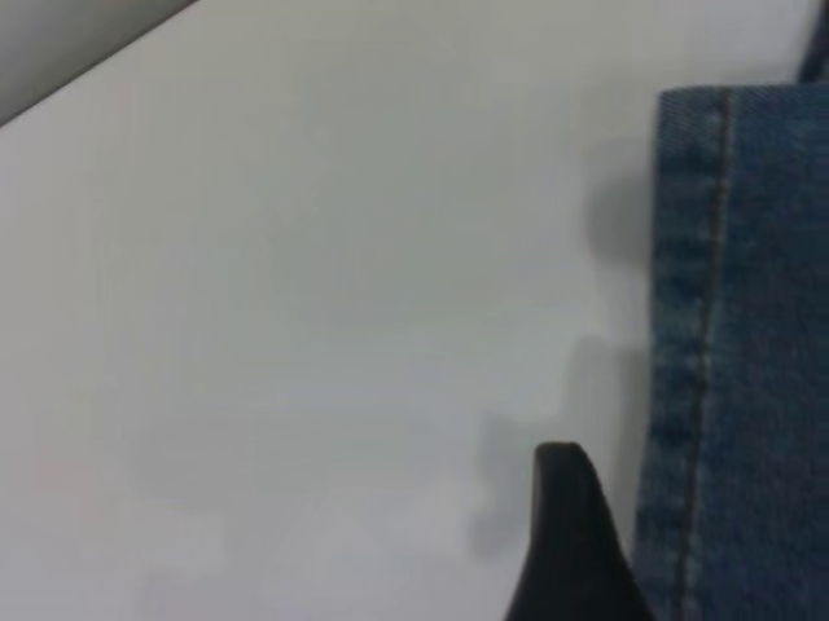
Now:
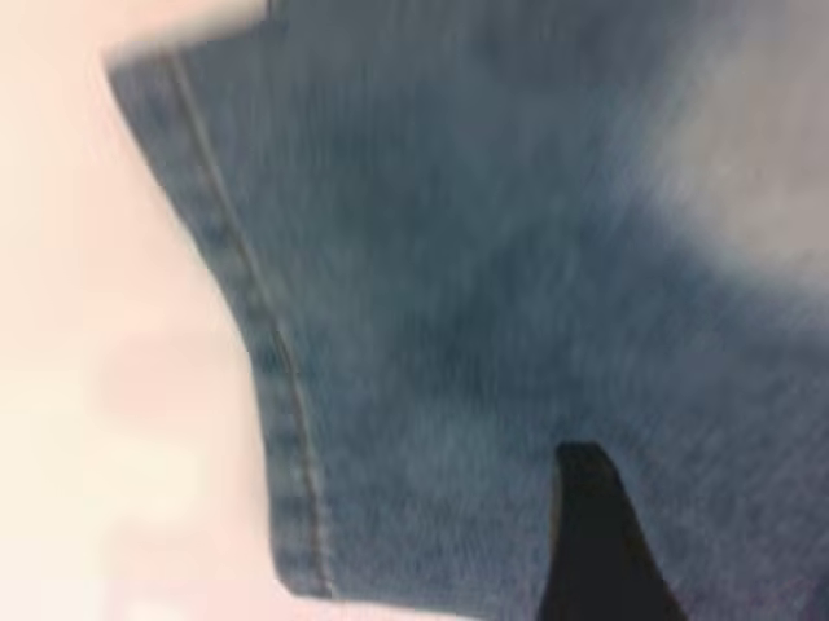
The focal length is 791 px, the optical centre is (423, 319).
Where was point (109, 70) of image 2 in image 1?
[660, 96]
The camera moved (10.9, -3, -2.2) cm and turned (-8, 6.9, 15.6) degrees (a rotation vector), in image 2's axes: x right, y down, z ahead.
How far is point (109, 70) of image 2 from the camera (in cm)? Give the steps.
In image 1: (660, 96)
Lens distortion: small
Without the rotation = (660, 96) rotated by (8, -6.9, -15.6) degrees = (485, -66)
Parallax in x = 485 - 109 = 376 px
Pixels from centre = 485 - 423 = 62 px
Depth = (focal length * move right - pixels from centre * move ahead) / parallax = (791 * 10.9 - 62 * (-2.2)) / 376 = (8621.9 - (-136.4)) / 376 = 8758.3 / 376 = 23.3 cm
